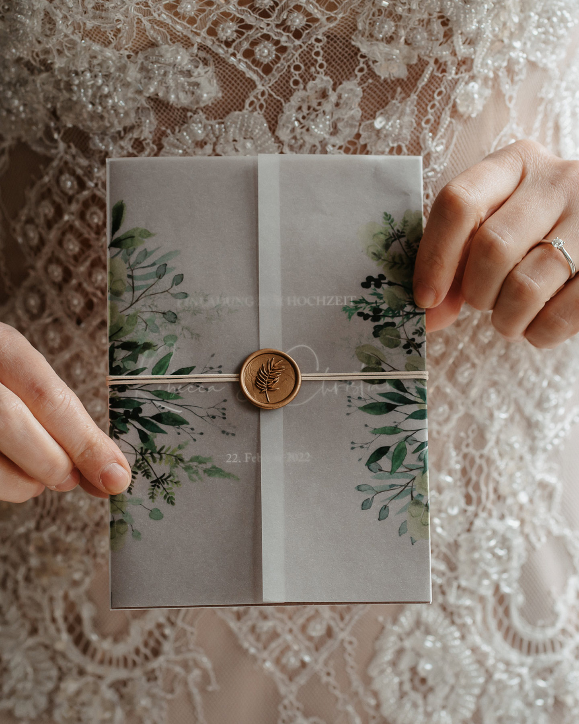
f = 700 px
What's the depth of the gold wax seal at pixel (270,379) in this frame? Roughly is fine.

28 cm

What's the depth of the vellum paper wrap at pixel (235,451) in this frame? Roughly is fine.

28 cm

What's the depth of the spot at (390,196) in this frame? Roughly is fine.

28 cm

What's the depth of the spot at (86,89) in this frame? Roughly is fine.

31 cm

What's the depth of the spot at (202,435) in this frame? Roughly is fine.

28 cm

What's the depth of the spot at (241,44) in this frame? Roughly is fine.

31 cm

